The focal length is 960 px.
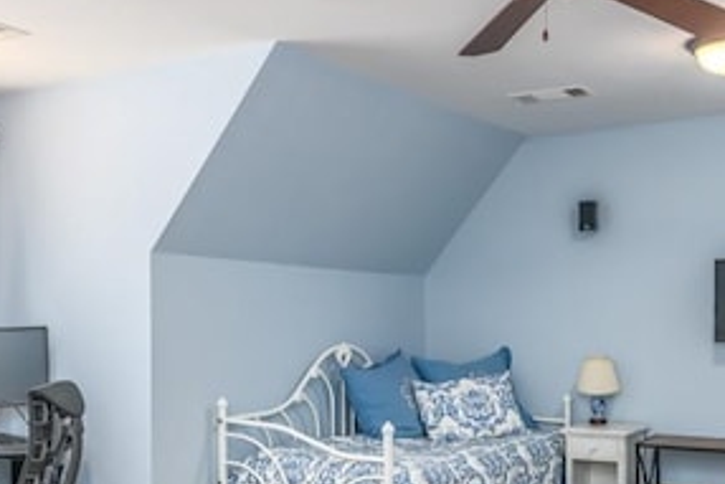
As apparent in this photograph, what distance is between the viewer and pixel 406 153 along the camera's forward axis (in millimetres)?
5341

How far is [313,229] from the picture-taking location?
5.23 metres

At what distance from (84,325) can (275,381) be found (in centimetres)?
103

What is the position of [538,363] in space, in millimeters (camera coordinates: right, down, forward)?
(1107, 766, 5949)

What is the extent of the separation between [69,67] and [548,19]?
2187 millimetres

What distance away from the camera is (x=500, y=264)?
6.17 m

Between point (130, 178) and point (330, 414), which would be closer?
point (130, 178)

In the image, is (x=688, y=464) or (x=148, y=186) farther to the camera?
(x=688, y=464)

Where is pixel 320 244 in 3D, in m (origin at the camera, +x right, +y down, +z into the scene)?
(-0.23, 0.02, 5.39)

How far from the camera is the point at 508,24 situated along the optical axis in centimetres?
294

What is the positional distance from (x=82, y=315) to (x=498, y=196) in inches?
109

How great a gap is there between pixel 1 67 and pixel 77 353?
1.35 metres

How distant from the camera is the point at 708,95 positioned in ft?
16.4

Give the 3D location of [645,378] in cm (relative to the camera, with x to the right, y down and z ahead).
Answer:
(167, 81, 556)

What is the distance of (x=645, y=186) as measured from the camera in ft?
18.6

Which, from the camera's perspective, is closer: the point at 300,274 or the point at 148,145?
the point at 148,145

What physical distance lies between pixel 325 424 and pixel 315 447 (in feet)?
2.56

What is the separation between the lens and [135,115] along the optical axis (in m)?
4.56

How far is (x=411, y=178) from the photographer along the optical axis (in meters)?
5.54

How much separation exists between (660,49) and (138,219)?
2.43 meters

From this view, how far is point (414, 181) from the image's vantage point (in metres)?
5.57
